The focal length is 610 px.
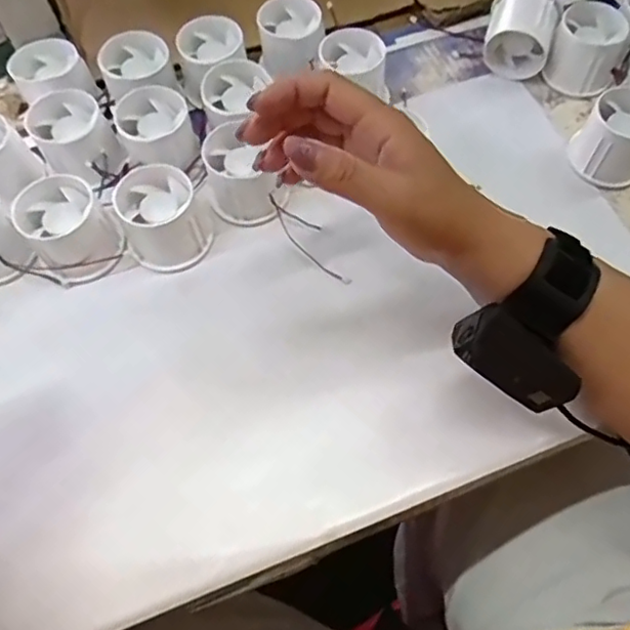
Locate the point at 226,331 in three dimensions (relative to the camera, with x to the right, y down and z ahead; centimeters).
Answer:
(-5.9, 1.1, 42.3)

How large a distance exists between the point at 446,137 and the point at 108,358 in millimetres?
308

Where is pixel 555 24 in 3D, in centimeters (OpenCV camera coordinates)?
(19.3, -23.4, 47.3)

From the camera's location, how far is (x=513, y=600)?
48.1 centimetres

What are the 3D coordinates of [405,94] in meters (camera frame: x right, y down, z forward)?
(0.074, -0.182, 0.496)

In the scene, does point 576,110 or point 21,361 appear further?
point 576,110

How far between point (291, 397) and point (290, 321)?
0.052 m

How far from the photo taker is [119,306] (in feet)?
1.397

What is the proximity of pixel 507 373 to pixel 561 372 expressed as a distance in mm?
31

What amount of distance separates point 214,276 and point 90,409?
11.7 cm

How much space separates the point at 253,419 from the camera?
0.406 metres

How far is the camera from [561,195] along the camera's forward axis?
0.454 m

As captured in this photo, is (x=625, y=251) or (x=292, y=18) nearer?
(x=625, y=251)

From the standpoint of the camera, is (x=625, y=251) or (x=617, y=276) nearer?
(x=617, y=276)

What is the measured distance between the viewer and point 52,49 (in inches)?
18.55

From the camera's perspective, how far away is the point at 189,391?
0.412 m

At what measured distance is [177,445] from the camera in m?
0.400

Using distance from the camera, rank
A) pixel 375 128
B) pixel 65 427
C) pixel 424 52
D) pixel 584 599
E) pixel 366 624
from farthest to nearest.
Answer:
pixel 366 624 → pixel 424 52 → pixel 584 599 → pixel 65 427 → pixel 375 128

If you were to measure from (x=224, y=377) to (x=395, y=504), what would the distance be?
0.137m

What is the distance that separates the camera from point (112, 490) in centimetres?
38.4

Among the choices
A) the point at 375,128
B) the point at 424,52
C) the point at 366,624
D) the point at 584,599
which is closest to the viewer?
the point at 375,128

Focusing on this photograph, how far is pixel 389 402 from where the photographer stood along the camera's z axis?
394 mm

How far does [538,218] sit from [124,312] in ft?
1.044
